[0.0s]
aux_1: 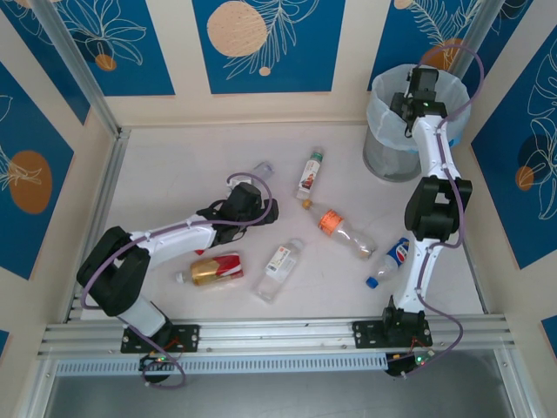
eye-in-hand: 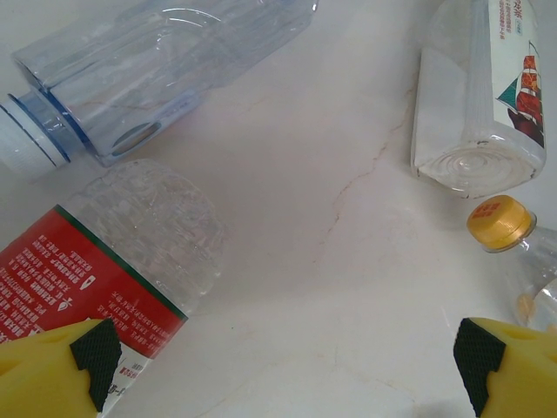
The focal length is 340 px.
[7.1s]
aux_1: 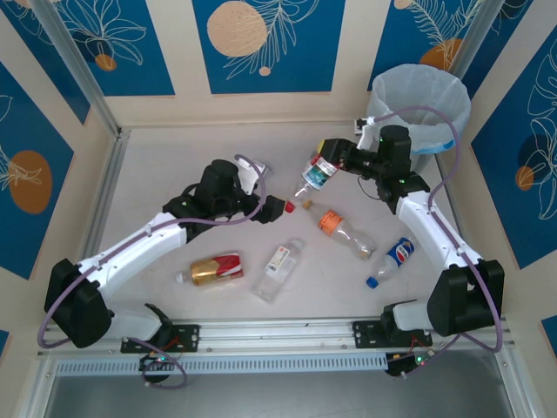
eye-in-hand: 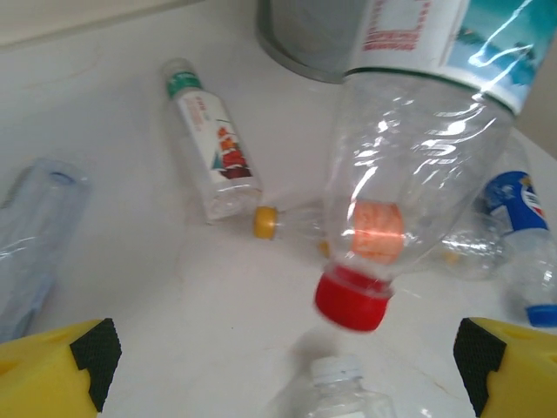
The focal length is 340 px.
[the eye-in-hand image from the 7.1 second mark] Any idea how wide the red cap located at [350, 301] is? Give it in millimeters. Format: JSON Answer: {"result_mm": 31}
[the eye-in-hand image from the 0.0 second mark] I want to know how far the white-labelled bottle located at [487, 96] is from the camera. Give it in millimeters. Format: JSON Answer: {"result_mm": 179}
